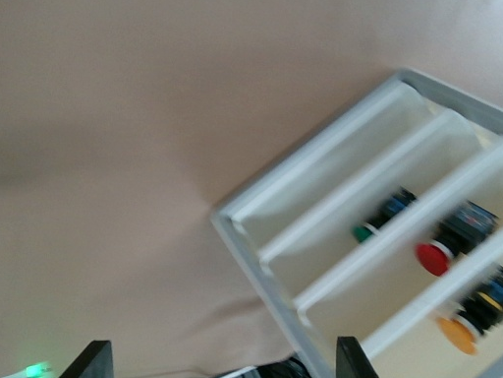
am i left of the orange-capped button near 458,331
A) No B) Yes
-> B
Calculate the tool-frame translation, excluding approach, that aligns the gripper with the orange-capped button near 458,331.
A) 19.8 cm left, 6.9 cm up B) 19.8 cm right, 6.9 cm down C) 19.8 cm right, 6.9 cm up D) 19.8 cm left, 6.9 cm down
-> B
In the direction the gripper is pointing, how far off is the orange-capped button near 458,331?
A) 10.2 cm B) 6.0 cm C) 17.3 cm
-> C
